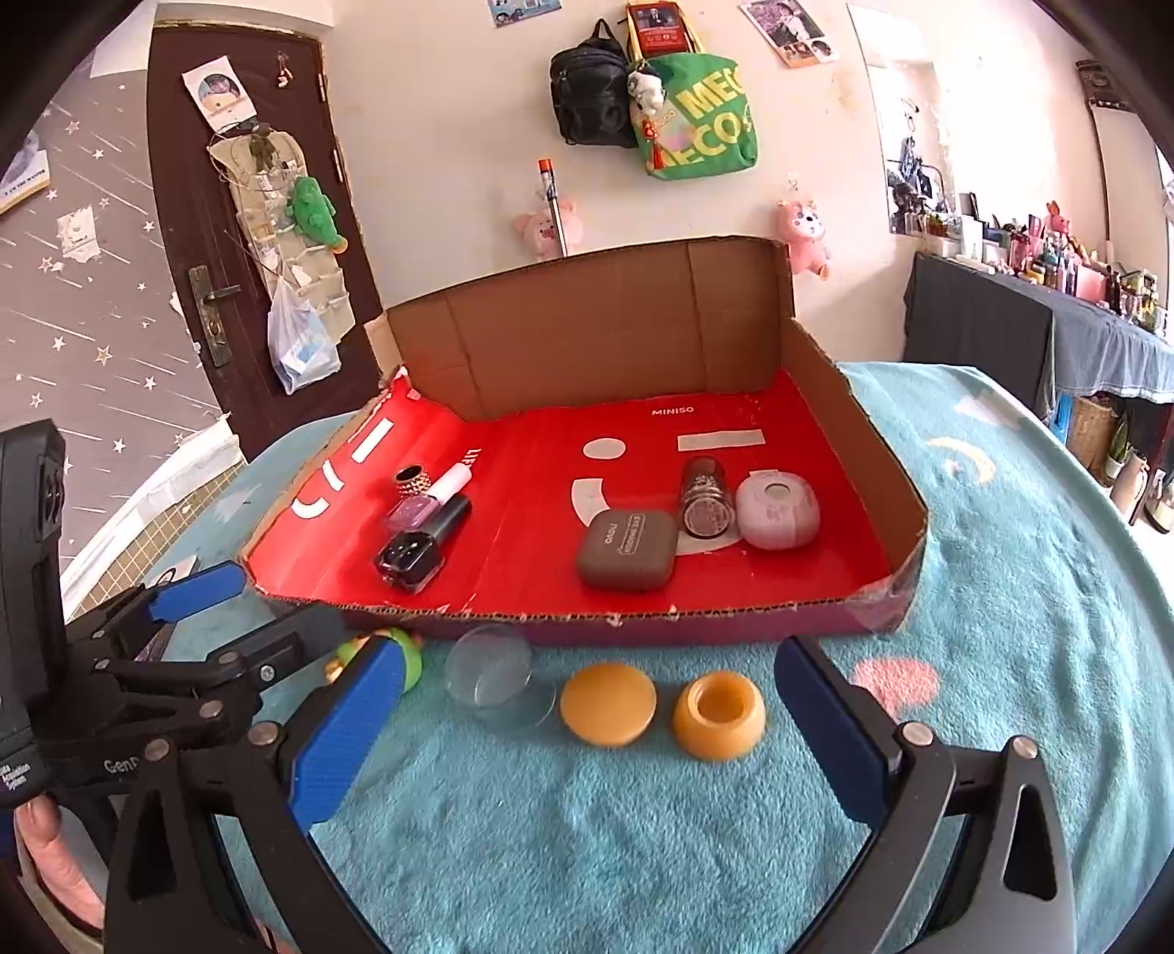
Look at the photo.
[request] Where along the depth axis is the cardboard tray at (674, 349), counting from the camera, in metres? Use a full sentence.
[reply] From the viewpoint of this photo, the cardboard tray at (674, 349) is 0.359 metres away.
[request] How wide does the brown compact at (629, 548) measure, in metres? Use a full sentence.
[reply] From the image, the width of the brown compact at (629, 548) is estimated at 0.048 metres.
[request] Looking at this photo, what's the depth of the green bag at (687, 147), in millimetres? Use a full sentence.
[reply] The z-distance from the camera to the green bag at (687, 147) is 866 millimetres.
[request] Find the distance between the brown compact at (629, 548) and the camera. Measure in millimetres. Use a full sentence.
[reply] The brown compact at (629, 548) lies at roughly 223 millimetres from the camera.
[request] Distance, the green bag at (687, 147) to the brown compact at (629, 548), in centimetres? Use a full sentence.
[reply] The actual distance between the green bag at (687, 147) and the brown compact at (629, 548) is close to 117.9 centimetres.
